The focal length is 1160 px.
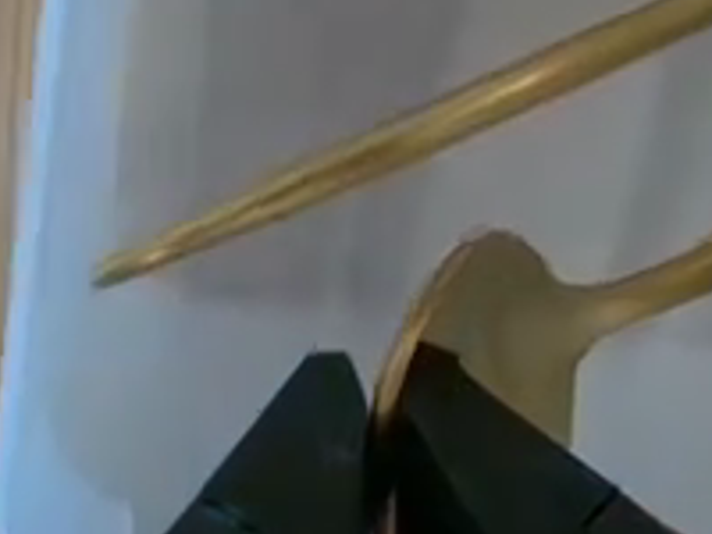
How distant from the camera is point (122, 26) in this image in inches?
6.33

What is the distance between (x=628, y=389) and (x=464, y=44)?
6.8 cm

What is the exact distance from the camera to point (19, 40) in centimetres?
15.9

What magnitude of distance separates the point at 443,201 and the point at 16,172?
6.5cm

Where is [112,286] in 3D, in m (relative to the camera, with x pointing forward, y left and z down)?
(0.178, 0.038, 0.003)

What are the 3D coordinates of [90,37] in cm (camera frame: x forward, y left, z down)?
(16.1, 3.8, -3.3)

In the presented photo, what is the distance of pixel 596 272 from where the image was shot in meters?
0.192

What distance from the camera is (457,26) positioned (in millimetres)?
169

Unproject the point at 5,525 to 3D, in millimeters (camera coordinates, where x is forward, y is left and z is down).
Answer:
(196, 61, 44)

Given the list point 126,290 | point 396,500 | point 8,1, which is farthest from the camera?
point 126,290

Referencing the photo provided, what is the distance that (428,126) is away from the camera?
0.175 metres

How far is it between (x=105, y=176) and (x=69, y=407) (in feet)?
0.134

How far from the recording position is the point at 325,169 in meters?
0.175

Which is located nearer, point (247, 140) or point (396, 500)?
point (396, 500)

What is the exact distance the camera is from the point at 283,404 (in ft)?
0.305

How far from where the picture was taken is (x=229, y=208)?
0.175 metres

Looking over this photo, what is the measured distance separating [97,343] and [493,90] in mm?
73

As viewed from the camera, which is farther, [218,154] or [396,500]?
[218,154]

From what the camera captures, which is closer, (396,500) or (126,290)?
(396,500)

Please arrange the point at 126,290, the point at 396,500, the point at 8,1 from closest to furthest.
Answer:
1. the point at 396,500
2. the point at 8,1
3. the point at 126,290

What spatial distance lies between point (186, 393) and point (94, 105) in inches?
2.00

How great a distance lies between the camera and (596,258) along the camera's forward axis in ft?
0.624

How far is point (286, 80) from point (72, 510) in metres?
0.084
